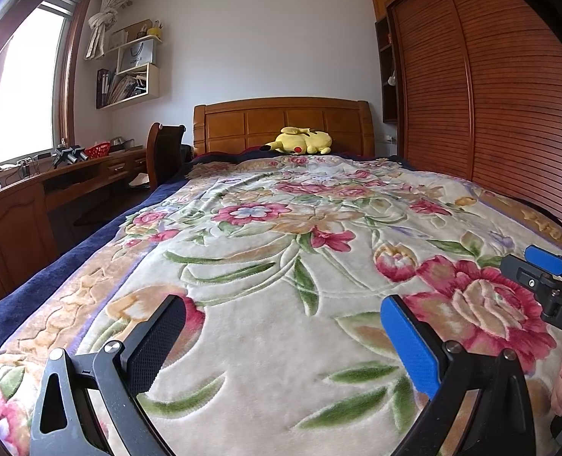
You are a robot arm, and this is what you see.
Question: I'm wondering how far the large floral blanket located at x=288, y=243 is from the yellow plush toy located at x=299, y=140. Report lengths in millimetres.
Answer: 1228 millimetres

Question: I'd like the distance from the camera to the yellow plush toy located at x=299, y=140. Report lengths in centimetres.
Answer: 149.7 centimetres

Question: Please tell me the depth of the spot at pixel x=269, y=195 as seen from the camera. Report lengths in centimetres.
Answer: 76.9 centimetres

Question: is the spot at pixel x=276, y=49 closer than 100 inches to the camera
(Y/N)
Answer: Y

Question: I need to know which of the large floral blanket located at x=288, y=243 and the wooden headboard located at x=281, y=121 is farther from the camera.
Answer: the wooden headboard

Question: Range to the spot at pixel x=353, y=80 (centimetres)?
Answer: 163.2 centimetres

